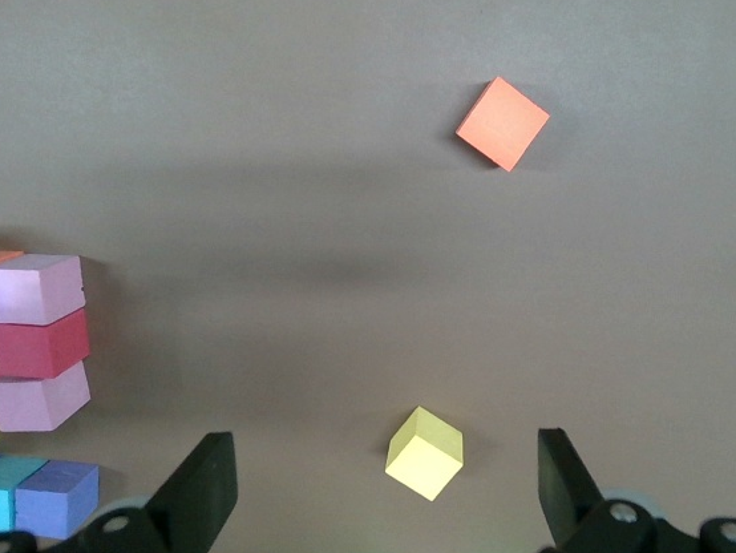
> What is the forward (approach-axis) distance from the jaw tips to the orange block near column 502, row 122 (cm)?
approximately 31.6 centimetres
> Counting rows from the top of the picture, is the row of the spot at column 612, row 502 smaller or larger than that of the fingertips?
larger
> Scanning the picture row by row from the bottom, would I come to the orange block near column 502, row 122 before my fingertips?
no
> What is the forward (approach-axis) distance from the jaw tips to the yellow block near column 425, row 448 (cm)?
approximately 36.5 centimetres
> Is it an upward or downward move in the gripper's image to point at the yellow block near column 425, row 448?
down
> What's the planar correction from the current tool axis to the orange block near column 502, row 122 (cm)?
8.7 centimetres right, 13.9 centimetres up
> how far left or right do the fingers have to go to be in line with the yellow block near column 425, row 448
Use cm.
1.9 centimetres right
